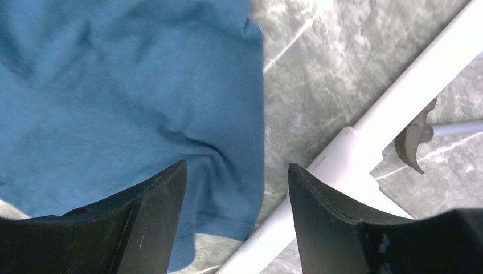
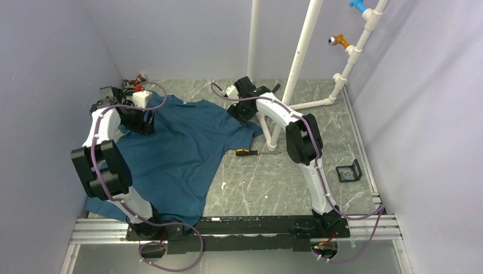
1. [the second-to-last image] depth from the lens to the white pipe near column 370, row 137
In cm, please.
~16.8 cm.
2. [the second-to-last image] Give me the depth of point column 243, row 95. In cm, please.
~16.7 cm.
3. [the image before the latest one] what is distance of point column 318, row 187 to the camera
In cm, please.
~9.9 cm.
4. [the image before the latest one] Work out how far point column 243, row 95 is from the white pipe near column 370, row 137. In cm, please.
~9.1 cm.
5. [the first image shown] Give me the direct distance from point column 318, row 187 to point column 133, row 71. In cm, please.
~12.5 cm.
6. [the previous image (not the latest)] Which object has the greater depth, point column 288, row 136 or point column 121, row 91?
Point column 288, row 136.
